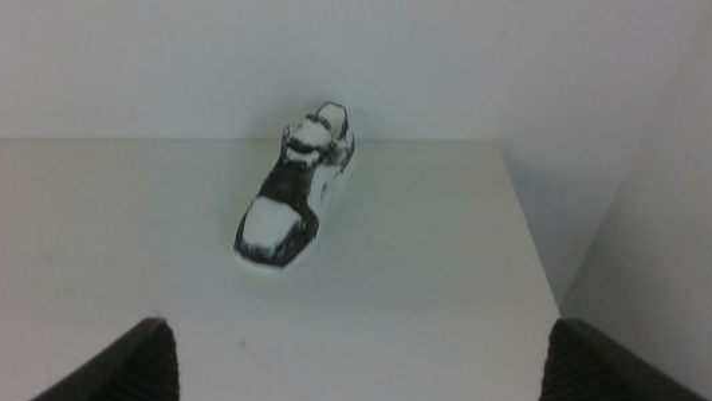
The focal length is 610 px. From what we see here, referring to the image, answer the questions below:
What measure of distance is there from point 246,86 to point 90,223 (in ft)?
0.582

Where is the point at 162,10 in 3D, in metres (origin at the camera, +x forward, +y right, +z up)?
(0.483, -0.155, 0.153)

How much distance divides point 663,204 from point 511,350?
0.253 meters

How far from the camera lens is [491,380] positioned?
42.0cm

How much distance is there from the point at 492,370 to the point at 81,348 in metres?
0.286

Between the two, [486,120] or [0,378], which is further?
[486,120]

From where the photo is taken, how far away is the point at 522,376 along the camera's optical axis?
0.425 m

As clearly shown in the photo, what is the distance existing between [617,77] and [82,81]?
0.479 meters

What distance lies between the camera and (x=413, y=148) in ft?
1.947

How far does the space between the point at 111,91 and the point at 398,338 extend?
1.085ft

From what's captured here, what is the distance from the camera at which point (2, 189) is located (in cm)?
52.0

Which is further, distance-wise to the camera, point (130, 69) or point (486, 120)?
point (486, 120)

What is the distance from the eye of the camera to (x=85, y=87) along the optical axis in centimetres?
53.0

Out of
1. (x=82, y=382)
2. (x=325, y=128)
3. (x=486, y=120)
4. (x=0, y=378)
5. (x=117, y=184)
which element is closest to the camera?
(x=82, y=382)

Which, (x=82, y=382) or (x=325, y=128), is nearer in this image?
(x=82, y=382)

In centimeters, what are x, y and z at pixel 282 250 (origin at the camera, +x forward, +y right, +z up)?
(44.8, -5.5, -3.7)

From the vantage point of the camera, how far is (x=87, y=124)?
557 millimetres

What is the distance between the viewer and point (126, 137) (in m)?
0.571

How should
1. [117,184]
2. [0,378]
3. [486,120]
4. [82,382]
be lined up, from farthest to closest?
[486,120]
[117,184]
[0,378]
[82,382]

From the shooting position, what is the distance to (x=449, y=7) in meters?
0.500

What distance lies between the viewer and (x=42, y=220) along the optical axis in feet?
1.634

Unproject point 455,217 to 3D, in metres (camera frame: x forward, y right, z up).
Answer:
(0.530, 0.086, -0.015)

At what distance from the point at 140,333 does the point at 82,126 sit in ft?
1.685
